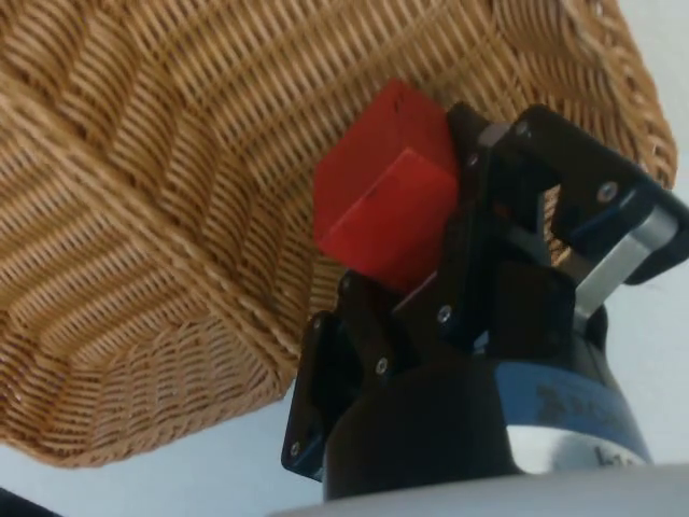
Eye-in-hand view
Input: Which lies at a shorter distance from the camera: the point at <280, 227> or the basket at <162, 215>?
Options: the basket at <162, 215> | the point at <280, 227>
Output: the basket at <162, 215>
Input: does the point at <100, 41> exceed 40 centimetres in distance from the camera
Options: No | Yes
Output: No
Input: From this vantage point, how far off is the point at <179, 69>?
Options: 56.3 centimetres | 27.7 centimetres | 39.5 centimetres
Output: 27.7 centimetres
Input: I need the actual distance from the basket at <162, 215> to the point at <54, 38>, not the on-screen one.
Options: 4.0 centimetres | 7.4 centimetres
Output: 7.4 centimetres
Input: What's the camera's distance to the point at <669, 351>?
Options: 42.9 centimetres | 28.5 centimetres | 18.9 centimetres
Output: 42.9 centimetres
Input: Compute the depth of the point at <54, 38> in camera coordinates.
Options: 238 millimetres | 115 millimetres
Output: 238 millimetres
